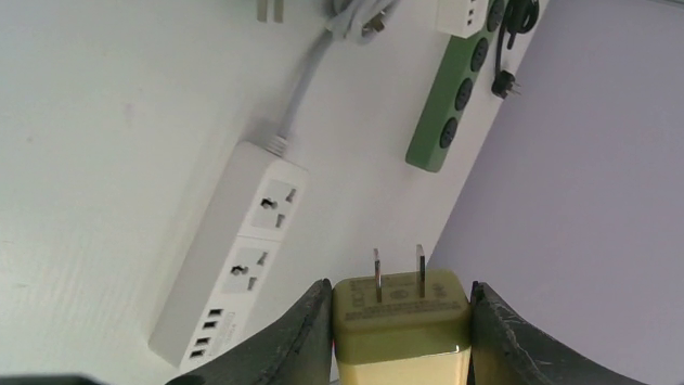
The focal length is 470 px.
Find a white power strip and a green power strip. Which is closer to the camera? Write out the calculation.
White power strip: pixel (261, 188), depth ≈ 29.8 cm
Green power strip: pixel (465, 53), depth ≈ 49.1 cm
Compare the depths: 29.8 < 49.1
Closer to the camera: white power strip
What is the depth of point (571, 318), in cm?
74.0
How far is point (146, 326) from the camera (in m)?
0.306
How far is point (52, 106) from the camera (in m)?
0.202
